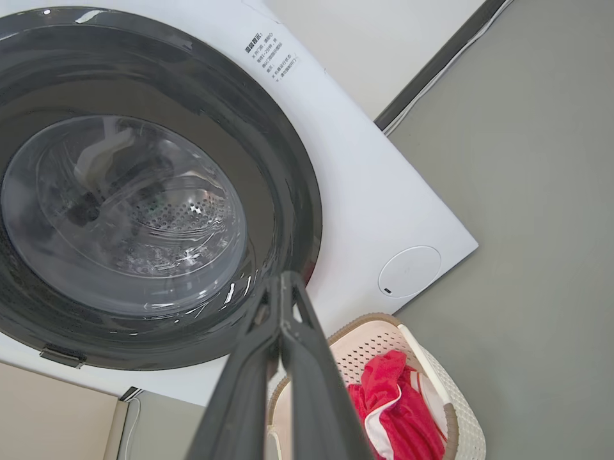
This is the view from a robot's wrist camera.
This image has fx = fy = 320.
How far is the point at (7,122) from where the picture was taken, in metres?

Somewhere near 0.278 metres.

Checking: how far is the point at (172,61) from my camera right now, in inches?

Approximately 11.0 inches.

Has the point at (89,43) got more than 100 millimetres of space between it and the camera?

yes

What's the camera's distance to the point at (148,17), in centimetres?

Somewhere near 26.2 centimetres.

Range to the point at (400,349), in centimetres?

About 44.8 centimetres.

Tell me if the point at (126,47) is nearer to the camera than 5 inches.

no

